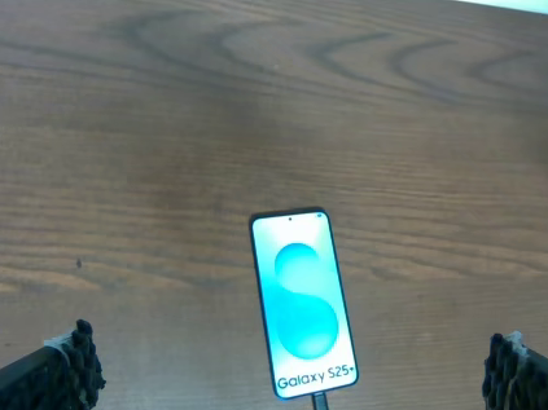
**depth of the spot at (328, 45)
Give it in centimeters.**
Roughly 46.5 centimeters

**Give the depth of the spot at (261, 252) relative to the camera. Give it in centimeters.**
Roughly 37.3 centimeters

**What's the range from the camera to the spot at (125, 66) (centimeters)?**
Roughly 41.3 centimeters

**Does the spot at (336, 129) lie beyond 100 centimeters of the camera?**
No

